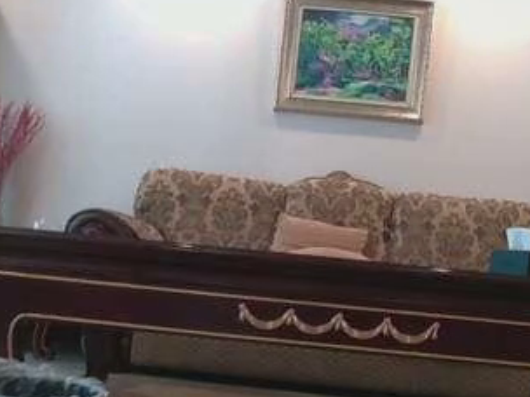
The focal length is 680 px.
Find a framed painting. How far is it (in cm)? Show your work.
Pixel: (353, 47)
Edges: (282, 48), (428, 62)
Apparent size = √((428 − 282)² + (62 − 48)²) = 147 px
Physical size ≈ 78.6 cm
Distance = focal length × physical size ÷ apparent size = 680 × 78.6 ÷ 147 = 363.6 cm
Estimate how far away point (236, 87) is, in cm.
371.3
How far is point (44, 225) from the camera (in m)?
3.692
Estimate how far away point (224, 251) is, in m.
1.476
